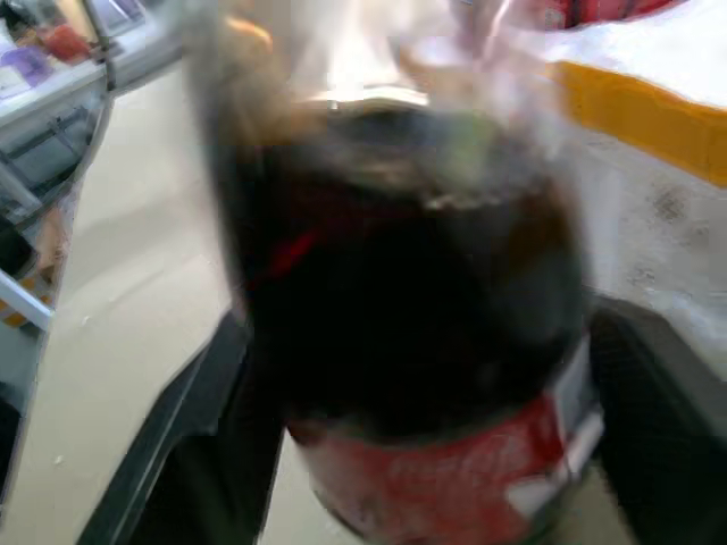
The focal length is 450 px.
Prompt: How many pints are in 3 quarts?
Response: 6 pints

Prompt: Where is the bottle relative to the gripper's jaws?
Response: The bottle is between the two black jaws of the gripper.

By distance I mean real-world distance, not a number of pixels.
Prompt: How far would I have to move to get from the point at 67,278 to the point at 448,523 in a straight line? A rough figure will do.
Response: A string stretched from the point at 67,278 to the point at 448,523 would measure 33 cm.

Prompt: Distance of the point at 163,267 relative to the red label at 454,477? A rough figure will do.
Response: The distance separating the red label at 454,477 and the point at 163,267 is roughly 26 cm.

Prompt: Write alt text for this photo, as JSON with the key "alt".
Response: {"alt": "Blurry close-up of a bottle of dark liquid with a red label between black gripper jaws, above a pale surface"}

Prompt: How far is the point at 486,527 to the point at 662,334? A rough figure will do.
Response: Straight-line distance, the point at 486,527 to the point at 662,334: 4 cm.

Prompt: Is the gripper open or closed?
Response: Open, around the bottle

